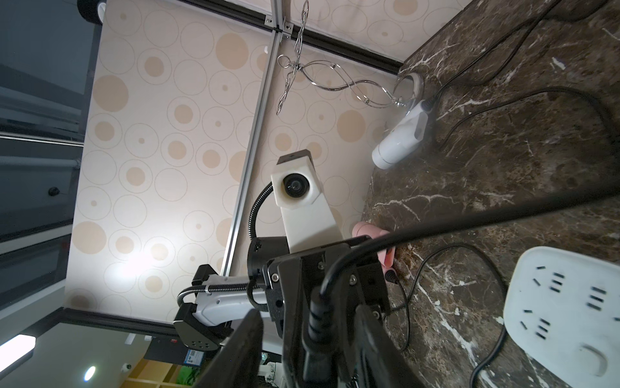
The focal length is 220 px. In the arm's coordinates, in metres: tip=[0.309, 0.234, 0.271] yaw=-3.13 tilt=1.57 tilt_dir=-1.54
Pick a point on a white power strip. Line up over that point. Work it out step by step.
White power strip: at (563, 299)
Going straight down, the gripper lands at: (316, 318)
Gap right in the image ~ -0.013 m (measured parallel to the ground, though from here the point appears right of the landing spot)
Gap up in the image ~ 0.067 m
Image right, in the arm's axes = (cos(yaw), sin(yaw)) = (cos(-3.13), sin(-3.13)) = (-1.000, -0.012)
Image up, in the arm's axes = (-sin(yaw), cos(yaw)) = (0.012, -1.000)
Move = gap right * image right + gap up * image up = -0.013 * (-1.000, -0.012) + 0.067 * (0.012, -1.000) = (0.014, -0.067) m
Goal = tip + move = (0.309, 0.234) + (0.014, -0.067) = (0.323, 0.167) m
Length of the move = sqrt(0.014**2 + (-0.067)**2) = 0.068 m
Already lined up (within 0.02 m)? 0.068 >= 0.02, so no
